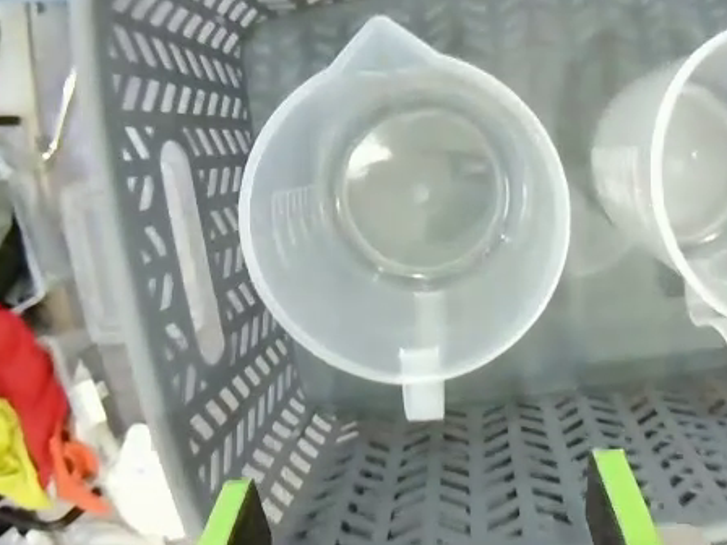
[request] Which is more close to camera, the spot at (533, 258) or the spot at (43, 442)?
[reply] the spot at (533, 258)
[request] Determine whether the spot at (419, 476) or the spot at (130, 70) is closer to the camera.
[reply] the spot at (130, 70)
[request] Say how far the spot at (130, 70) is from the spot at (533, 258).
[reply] 5.9 in
